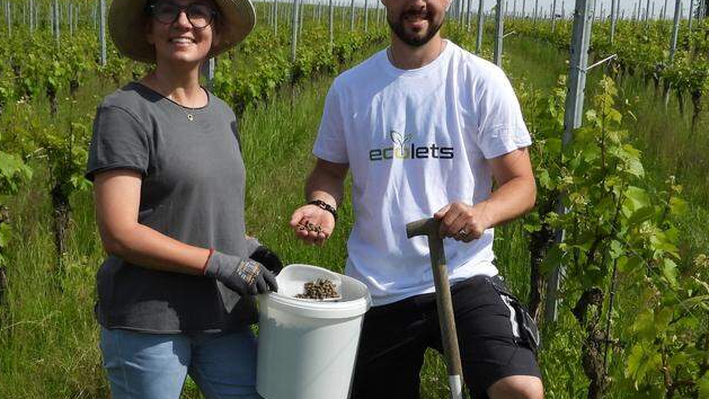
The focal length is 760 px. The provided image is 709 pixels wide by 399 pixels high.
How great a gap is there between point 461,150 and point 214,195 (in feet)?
2.46

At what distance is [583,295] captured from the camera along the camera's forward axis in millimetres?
3248

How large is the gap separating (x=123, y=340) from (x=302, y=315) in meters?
0.48

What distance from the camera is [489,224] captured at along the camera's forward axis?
6.86 feet

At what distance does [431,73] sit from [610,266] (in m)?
1.07

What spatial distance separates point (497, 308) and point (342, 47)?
61.3ft

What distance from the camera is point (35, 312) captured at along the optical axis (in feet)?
13.4

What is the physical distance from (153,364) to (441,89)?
1.14 m

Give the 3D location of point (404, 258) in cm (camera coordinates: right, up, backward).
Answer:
(15, -18, -227)

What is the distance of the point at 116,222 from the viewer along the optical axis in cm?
186

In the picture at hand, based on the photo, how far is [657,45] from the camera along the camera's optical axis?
17.0 m

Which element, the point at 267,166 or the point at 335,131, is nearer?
the point at 335,131

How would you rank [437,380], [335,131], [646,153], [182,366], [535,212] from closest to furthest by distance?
[182,366] < [335,131] < [437,380] < [535,212] < [646,153]

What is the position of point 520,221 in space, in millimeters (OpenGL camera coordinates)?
(1100, -147, -5056)

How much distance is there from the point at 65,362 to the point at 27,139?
6.83 ft

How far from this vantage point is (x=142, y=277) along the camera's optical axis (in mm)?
1976

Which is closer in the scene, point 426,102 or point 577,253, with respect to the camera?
point 426,102

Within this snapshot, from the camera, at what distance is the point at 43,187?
6654 mm

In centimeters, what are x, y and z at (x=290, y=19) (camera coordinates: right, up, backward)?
(-335, 934, -3943)

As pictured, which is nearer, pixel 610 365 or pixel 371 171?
pixel 371 171

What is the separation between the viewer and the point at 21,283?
444cm

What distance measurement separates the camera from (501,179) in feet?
7.51

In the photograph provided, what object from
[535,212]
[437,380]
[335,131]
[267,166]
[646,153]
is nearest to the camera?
[335,131]
